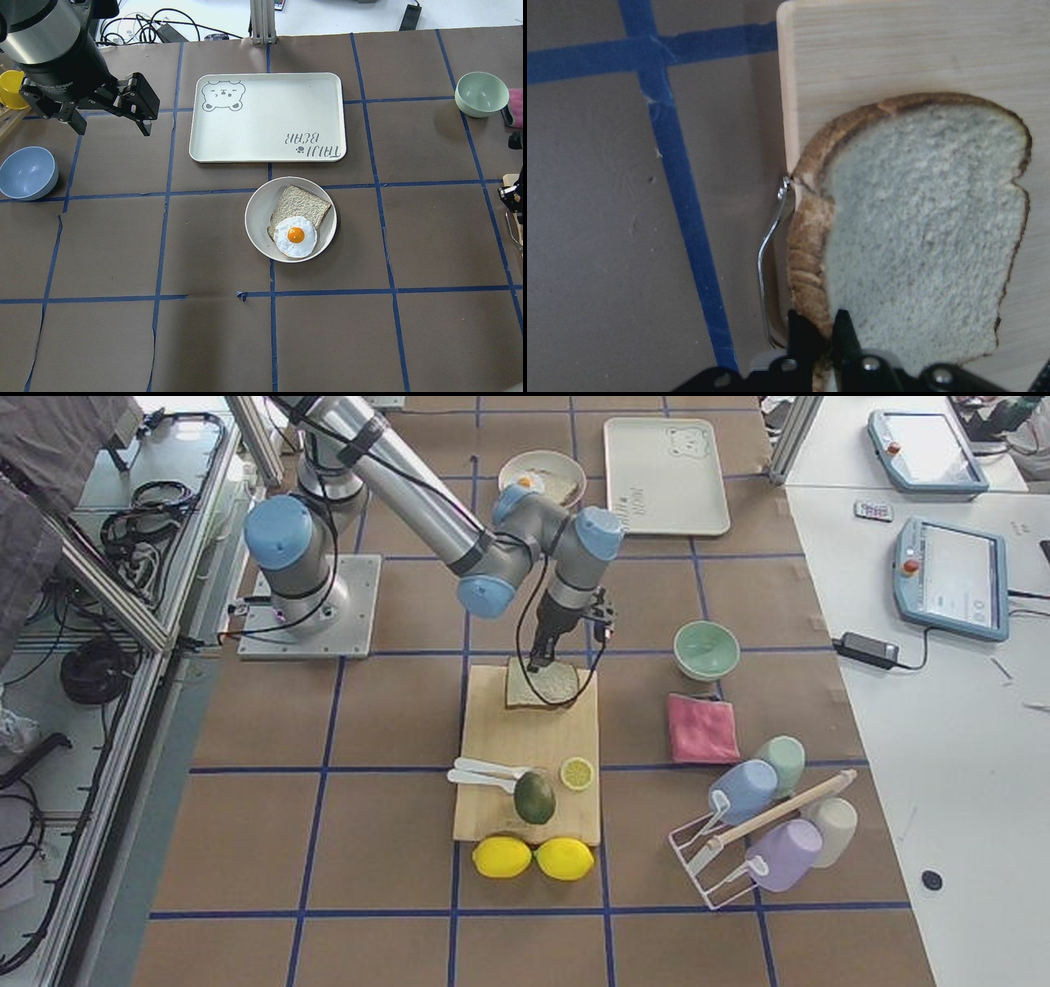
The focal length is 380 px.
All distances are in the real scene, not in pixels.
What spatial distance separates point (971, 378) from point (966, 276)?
0.07m

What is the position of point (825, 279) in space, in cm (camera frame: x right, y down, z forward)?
(1.3, 3.1, 14.0)

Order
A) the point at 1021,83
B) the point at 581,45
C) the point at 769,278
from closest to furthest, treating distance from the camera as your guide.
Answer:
the point at 581,45
the point at 1021,83
the point at 769,278

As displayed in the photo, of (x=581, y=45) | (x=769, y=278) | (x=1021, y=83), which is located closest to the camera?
(x=581, y=45)

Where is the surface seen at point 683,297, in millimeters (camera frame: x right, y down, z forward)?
(-49, 46, 172)

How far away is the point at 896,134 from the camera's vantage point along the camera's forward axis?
133 millimetres

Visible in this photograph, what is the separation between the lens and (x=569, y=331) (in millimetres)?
167

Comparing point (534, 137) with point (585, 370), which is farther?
point (585, 370)

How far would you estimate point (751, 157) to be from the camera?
0.15 metres

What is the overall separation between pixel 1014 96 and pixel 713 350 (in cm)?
17.6

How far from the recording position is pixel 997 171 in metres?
0.15

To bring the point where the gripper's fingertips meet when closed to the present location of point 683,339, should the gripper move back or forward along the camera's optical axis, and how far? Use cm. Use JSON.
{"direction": "forward", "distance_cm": 2.2}

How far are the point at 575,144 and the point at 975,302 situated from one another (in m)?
0.18

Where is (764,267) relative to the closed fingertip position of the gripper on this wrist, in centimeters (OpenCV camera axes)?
(-2.4, -2.5, 1.4)

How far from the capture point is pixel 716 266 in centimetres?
16.9

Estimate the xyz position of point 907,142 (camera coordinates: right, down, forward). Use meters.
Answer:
(0.042, -0.019, 0.135)

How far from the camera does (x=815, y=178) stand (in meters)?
0.13

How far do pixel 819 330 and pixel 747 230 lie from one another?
51 millimetres

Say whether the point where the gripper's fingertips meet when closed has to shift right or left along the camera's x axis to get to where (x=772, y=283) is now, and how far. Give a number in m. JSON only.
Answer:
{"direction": "left", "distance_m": 0.020}

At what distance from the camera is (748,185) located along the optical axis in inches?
6.16

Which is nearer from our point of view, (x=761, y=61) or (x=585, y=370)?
(x=761, y=61)

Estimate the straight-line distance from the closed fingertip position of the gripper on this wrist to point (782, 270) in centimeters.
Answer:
3.3

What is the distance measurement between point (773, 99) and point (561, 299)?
122 millimetres

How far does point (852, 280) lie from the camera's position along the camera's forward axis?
0.15 m

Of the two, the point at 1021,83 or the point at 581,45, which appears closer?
the point at 581,45

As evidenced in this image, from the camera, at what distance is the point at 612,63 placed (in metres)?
0.13

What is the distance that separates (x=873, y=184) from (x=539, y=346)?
16.1cm
